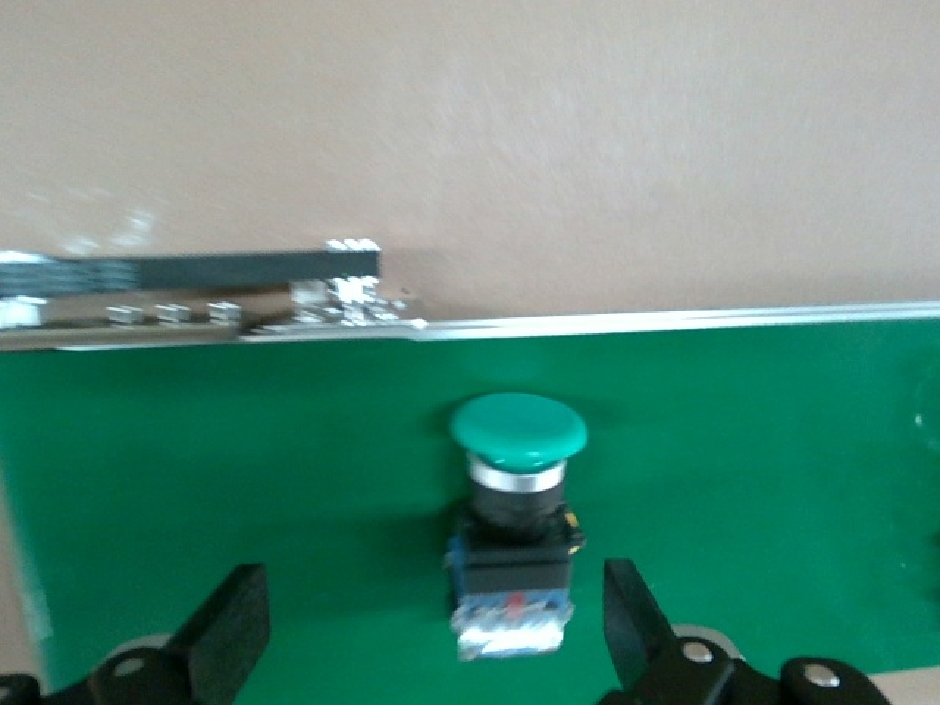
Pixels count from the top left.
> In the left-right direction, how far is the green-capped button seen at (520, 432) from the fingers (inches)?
Around 1.0 in to the right.
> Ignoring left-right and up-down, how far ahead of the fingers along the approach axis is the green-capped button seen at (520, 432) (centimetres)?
About 1.2 cm along the axis.
